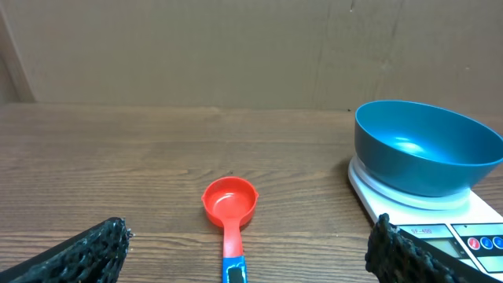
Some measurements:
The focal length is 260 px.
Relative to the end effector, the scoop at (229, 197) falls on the left.
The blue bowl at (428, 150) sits 393 mm from the gripper's fingertips.
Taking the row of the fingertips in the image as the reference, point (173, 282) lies below it.
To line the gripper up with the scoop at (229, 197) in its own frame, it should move 29 mm left and 138 mm down.
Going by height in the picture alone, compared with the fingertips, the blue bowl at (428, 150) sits higher.
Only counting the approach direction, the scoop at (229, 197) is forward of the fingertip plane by 195 mm.
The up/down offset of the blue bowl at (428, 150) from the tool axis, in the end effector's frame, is 108 mm down.
